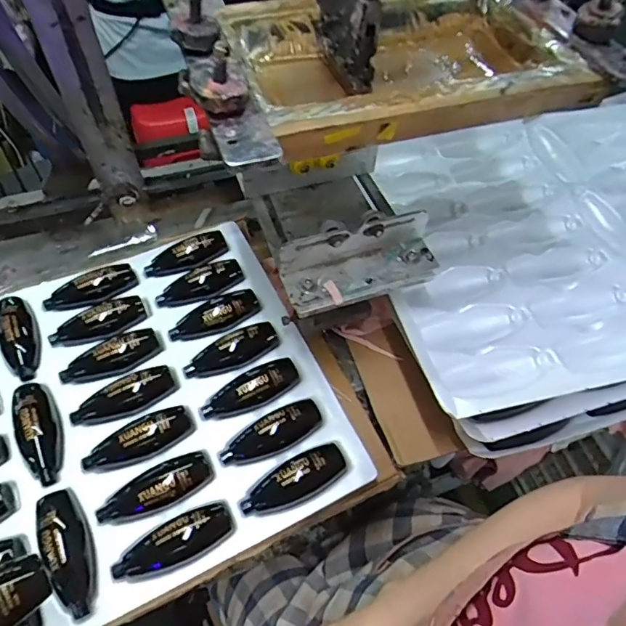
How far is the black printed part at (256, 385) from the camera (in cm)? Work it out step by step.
Endpoints: (201, 415), (296, 367)
Real size ≈ 10.9 cm
Size in the image = sqrt((296 - 201)^2 + (415 - 367)^2) = 106 px
Focal length ≈ 490 px
Distance from the camera = focal length * real size / size in the image = 490 * 10.9 / 106 = 50.4 cm
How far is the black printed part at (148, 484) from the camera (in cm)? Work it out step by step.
Endpoints: (97, 519), (210, 462)
Real size ≈ 11.7 cm
Size in the image = sqrt((210 - 97)^2 + (519 - 462)^2) = 127 px
Distance from the camera = focal length * real size / size in the image = 490 * 11.7 / 127 = 45.1 cm
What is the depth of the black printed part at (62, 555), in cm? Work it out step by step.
Endpoints: (51, 492), (82, 619)
Real size ≈ 11.1 cm
Size in the image = sqrt((82 - 51)^2 + (619 - 492)^2) = 131 px
Distance from the camera = focal length * real size / size in the image = 490 * 11.1 / 131 = 41.5 cm
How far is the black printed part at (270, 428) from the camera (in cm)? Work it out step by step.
Endpoints: (220, 461), (318, 407)
Real size ≈ 11.0 cm
Size in the image = sqrt((318 - 220)^2 + (461 - 407)^2) = 112 px
Distance from the camera = focal length * real size / size in the image = 490 * 11.0 / 112 = 48.1 cm
